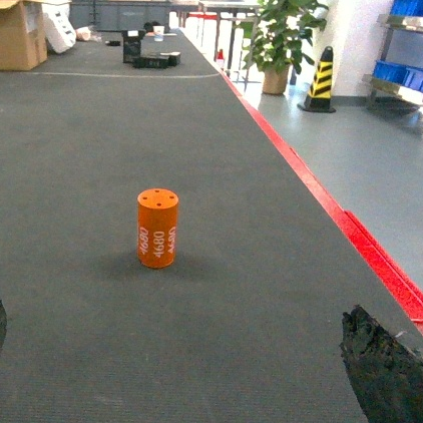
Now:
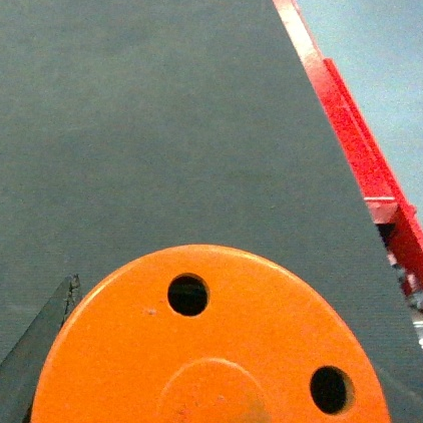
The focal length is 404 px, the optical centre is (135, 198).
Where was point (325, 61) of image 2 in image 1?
[345, 213]
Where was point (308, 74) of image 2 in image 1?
[334, 221]
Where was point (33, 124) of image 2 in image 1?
[105, 246]
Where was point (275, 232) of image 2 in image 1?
[335, 343]
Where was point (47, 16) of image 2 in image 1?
[108, 169]
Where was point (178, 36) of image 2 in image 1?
[220, 188]
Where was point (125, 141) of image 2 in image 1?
[187, 263]
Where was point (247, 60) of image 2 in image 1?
[281, 208]
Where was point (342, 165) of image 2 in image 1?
[383, 292]
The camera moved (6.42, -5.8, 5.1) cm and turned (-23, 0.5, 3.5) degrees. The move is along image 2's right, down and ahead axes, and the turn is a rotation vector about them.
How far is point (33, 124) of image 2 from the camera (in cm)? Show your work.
Match in image 1: (105, 246)
Lens distortion: small
Without the rotation = (105, 246) rotated by (23, -0.5, -3.5) degrees = (98, 82)
Shift in x = 98 − 33 = 65 px
Pixels from centre = 98 − 135 = -37 px
Depth = (focal length × move right − pixels from centre × move ahead) ÷ shift = (404 × 6.42 − (-37) × 5.1) ÷ 65 = (2593.68 − (-188.7)) ÷ 65 = 2782.38 ÷ 65 = 42.8 cm
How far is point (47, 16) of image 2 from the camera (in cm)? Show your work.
Match in image 1: (108, 169)
Lens distortion: small
Without the rotation = (108, 169) rotated by (23, -0.5, -3.5) degrees = (94, -7)
Shift in x = 94 − 47 = 47 px
Pixels from centre = 94 − 135 = -41 px
Depth = (focal length × move right − pixels from centre × move ahead) ÷ shift = (404 × 6.42 − (-41) × 5.1) ÷ 47 = (2593.68 − (-209.1)) ÷ 47 = 2802.78 ÷ 47 = 59.6 cm
